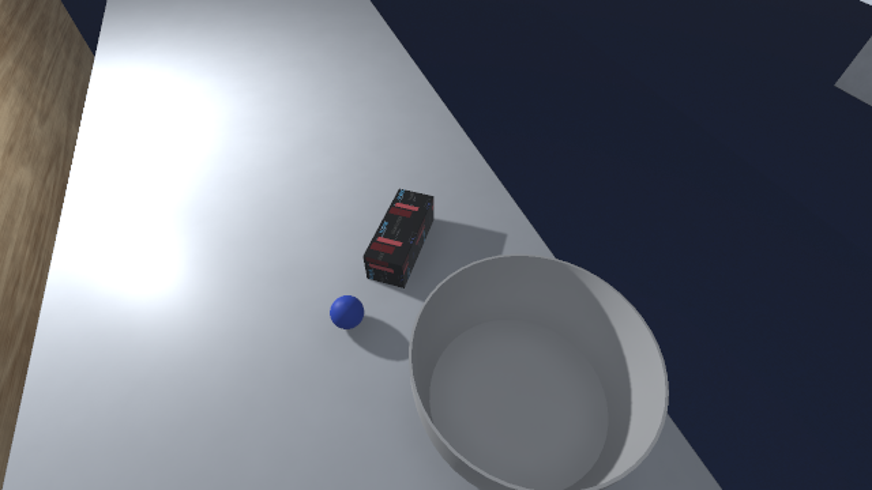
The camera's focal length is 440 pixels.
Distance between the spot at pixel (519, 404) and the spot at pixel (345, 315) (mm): 214 millimetres
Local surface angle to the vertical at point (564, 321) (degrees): 16°
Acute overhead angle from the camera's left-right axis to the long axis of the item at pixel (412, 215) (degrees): 73°
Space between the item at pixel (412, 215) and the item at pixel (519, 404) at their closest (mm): 81 millimetres
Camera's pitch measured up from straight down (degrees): 40°
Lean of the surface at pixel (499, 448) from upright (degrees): 90°
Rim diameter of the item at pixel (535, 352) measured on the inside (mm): 220 millimetres
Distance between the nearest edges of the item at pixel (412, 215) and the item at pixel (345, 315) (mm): 44 millimetres
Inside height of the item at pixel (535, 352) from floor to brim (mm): 103 millimetres
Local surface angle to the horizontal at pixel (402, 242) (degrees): 1°
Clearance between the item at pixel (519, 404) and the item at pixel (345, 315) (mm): 88 millimetres
